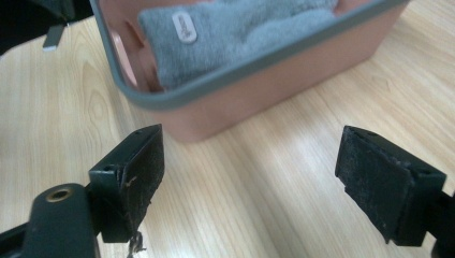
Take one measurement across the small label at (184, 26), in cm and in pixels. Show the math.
True size ≈ 1.5 cm
Opposite edges: (176, 30), (192, 24)
Size in pixels = √((192 − 176)² + (30 − 24)²) = 17 px
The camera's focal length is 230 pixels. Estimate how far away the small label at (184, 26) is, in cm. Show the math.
Depth = focal length × true size ÷ size in pixels = 230 × 1.5 ÷ 17 = 20.3 cm
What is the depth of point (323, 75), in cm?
23.5
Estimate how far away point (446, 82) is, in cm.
23.0
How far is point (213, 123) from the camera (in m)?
0.208
